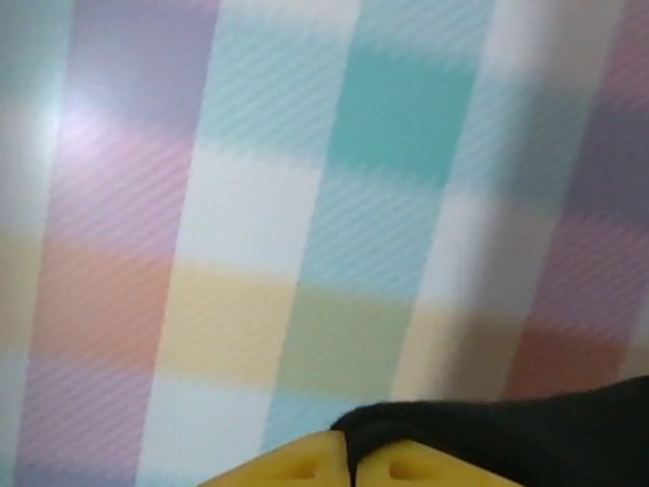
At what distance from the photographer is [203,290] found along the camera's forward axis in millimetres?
509

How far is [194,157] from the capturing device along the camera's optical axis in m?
0.48

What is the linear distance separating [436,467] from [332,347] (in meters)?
0.46

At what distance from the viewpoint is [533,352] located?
21.51 inches

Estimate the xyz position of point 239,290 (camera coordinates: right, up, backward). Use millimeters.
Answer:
(-59, -33, -511)

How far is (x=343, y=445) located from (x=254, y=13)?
403 mm

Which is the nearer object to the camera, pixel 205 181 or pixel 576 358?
pixel 205 181

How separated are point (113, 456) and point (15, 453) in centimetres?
7.1

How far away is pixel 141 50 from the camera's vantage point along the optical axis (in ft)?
1.48

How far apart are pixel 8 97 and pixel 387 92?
0.799ft

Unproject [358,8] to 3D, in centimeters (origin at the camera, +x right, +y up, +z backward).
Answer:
(2.2, 15.1, -45.2)

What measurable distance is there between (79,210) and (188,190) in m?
0.07

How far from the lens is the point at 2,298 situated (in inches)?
19.68

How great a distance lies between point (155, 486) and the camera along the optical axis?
0.56 m

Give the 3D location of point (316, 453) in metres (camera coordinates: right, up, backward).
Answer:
(-0.001, -0.024, -0.084)

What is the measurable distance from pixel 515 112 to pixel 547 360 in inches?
7.71

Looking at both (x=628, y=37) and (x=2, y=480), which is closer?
(x=628, y=37)

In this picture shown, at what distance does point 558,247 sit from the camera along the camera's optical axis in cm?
51.9

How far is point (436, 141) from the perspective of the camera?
0.49 metres

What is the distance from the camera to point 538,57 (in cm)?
47.1

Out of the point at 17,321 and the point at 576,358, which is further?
the point at 576,358
